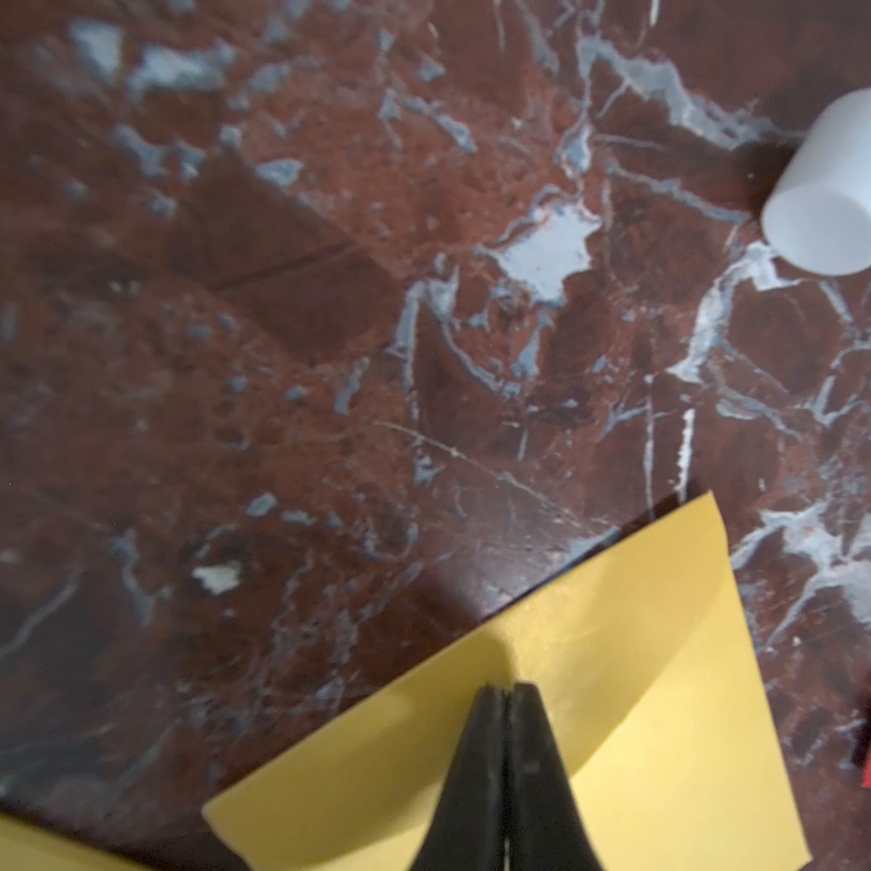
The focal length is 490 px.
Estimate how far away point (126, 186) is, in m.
0.070
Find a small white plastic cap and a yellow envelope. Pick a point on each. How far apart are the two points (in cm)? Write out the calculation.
Small white plastic cap: pixel (864, 165), depth ≈ 8.8 cm
Yellow envelope: pixel (626, 639), depth ≈ 10.7 cm
Difference across the image ≈ 9.6 cm
Depth difference = 10.7 - 8.8 = 1.9 cm
Total distance = sqrt(difference across the image^2 + depth difference^2) = sqrt(9.6^2 + 1.9^2) = 9.8 cm
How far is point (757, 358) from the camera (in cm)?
11.2
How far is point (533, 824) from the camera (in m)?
0.063
